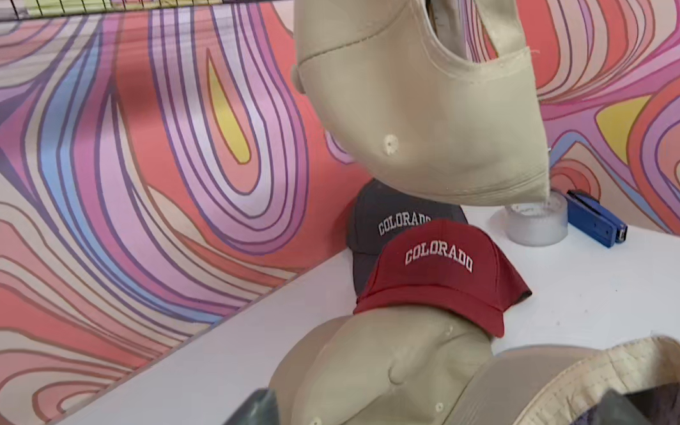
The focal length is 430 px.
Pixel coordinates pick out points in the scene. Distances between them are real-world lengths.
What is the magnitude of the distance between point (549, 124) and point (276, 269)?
1.755 ft

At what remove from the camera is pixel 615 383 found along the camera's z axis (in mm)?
286

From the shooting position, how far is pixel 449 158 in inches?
7.31

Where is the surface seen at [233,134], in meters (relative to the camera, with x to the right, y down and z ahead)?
(-0.143, -0.105, 0.640)

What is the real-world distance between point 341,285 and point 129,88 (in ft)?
1.165

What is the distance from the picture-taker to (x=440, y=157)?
0.188m

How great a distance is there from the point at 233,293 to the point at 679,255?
2.085 ft

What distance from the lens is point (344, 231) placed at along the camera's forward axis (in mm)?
779

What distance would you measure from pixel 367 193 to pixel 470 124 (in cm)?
49.9

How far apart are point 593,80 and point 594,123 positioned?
71 mm

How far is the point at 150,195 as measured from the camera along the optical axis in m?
0.598

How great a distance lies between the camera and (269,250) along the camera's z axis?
70.5 cm

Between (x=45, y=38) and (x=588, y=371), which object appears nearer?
(x=588, y=371)

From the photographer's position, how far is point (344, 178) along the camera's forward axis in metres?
0.759

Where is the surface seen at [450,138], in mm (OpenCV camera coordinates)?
(49, -30, 181)

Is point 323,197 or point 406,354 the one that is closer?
point 406,354

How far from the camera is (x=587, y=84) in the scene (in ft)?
2.108

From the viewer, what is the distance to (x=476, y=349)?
403mm

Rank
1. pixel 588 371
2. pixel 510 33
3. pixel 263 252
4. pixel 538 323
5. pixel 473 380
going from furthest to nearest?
pixel 263 252 > pixel 538 323 > pixel 473 380 > pixel 588 371 > pixel 510 33

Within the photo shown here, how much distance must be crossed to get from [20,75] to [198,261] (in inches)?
10.81

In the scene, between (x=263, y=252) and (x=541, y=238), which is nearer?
(x=541, y=238)

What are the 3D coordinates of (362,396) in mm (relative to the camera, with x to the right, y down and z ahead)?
(21, 132, 350)

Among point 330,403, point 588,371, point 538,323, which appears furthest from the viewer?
point 538,323
